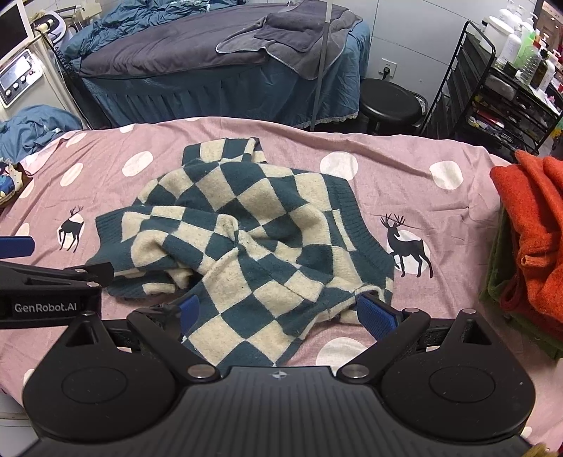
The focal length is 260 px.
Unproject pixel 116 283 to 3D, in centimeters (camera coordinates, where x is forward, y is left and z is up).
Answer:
(35.0, 25.6, -7.5)

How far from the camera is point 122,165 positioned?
51.7 centimetres

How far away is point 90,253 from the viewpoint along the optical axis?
416 mm

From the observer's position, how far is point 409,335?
72mm

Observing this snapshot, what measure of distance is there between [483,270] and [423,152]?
26.9cm

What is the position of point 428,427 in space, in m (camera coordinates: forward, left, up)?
(0.035, -0.028, -0.038)

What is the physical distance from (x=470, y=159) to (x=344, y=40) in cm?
61.6

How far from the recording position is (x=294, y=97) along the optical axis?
0.894 metres

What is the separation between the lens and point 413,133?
1.149m

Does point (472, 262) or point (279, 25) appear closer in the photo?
point (472, 262)

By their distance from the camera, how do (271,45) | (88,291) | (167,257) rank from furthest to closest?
(271,45) > (167,257) > (88,291)

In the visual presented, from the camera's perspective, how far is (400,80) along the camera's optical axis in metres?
1.248

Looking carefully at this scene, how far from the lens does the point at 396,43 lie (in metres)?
1.065

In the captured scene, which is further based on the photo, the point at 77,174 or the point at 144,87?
the point at 144,87

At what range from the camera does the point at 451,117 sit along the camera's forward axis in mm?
885

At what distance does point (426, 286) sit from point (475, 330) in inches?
13.06

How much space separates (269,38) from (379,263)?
2.588 feet
